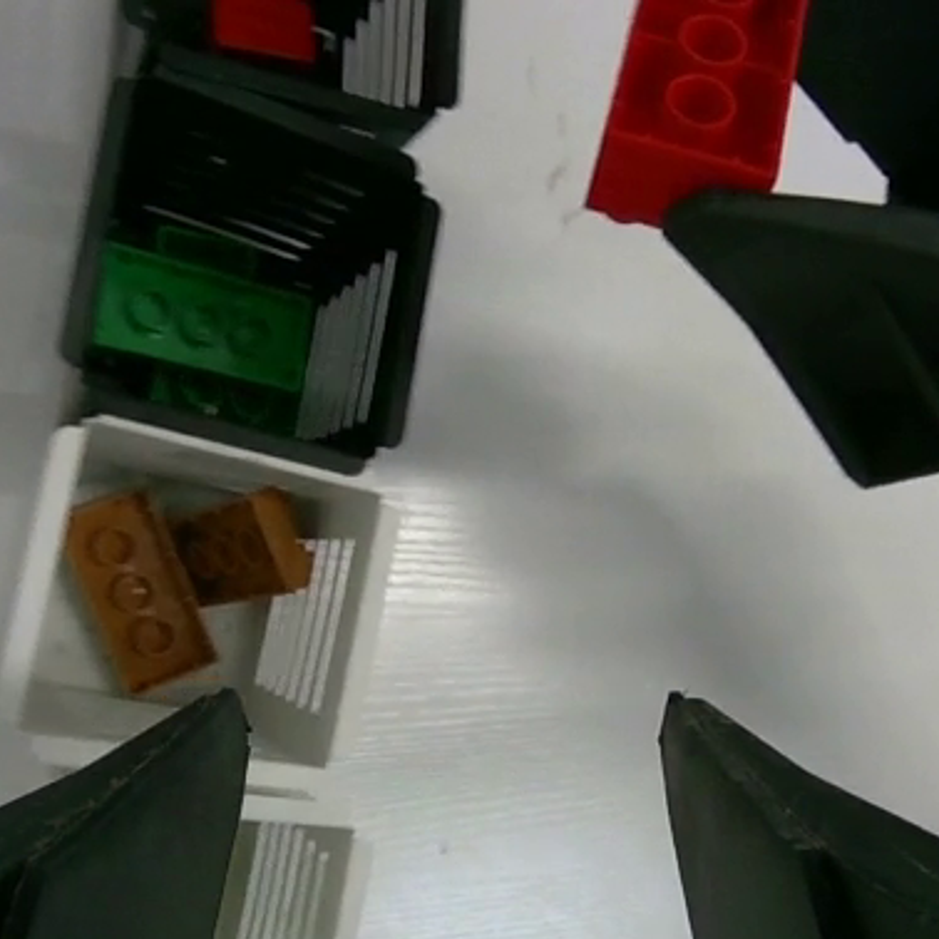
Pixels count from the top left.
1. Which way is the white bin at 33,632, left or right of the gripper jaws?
left
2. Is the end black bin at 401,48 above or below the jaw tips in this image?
Above
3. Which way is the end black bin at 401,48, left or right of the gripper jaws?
left
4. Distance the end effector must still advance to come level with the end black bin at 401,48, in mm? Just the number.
213
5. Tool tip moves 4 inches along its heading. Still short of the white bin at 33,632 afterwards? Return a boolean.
False
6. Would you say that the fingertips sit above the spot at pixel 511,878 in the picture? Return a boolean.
True
